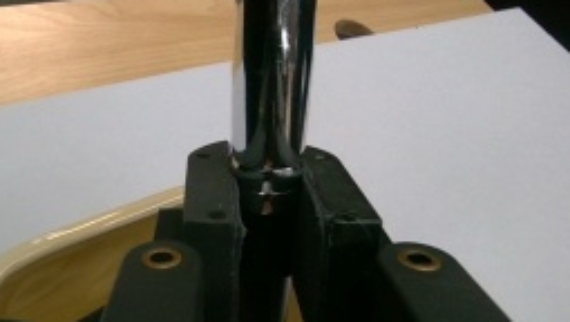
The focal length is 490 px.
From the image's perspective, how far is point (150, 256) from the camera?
7.2 centimetres

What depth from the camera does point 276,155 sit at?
95mm

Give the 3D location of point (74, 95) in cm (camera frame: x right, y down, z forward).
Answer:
(-12.3, -3.9, 27.1)

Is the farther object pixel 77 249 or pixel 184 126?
pixel 184 126

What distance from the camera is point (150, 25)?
0.367 m

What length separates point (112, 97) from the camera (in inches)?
11.12

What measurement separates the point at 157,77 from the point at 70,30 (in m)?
0.082

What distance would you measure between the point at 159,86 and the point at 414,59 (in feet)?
0.806

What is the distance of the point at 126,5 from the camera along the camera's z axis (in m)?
0.369

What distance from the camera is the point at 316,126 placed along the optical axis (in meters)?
0.345

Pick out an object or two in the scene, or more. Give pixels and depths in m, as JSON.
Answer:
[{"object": "brush", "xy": [273, 81], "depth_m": 0.090}]

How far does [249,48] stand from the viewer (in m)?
0.089

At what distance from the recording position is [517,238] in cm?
36.3

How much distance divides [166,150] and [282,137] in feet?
0.641

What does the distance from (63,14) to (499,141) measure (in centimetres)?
35.7

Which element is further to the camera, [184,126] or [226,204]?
[184,126]

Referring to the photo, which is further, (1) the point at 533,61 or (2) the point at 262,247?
(1) the point at 533,61

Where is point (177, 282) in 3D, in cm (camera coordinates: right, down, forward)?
(-1.5, 1.7, 6.6)
